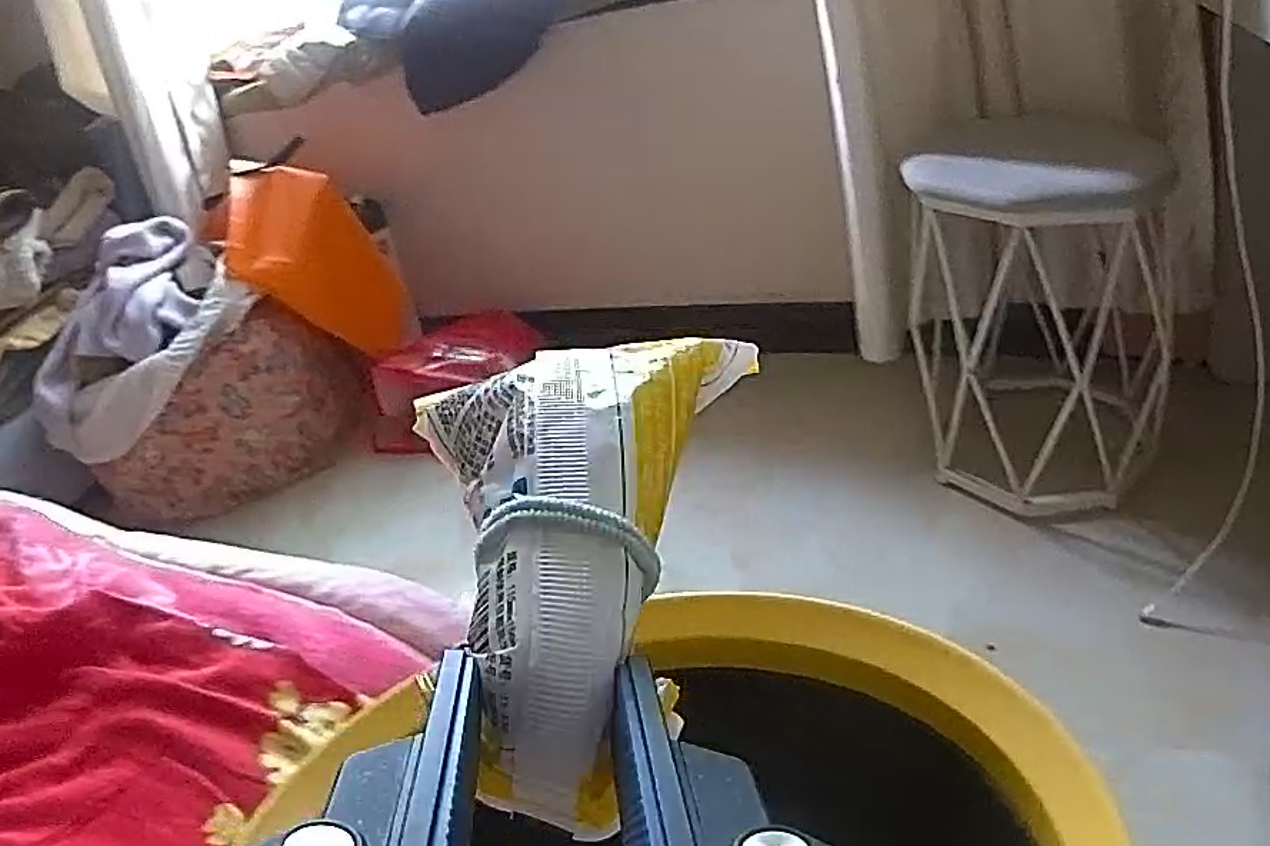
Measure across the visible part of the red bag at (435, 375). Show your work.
True size ~ 34.9 cm
Opposite edges: (373, 434), (505, 311)
Size in pixels = sqrt((505 - 373)**2 + (434 - 311)**2) = 180 px
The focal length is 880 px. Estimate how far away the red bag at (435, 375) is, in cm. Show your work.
Distance = focal length * true size / size in pixels = 880 * 34.9 / 180 = 170.6 cm
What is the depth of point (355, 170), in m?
1.71
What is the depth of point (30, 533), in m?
0.51
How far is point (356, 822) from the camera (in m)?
0.09
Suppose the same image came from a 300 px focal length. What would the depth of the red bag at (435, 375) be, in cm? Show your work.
Distance = focal length * true size / size in pixels = 300 * 34.9 / 180 = 58.2 cm
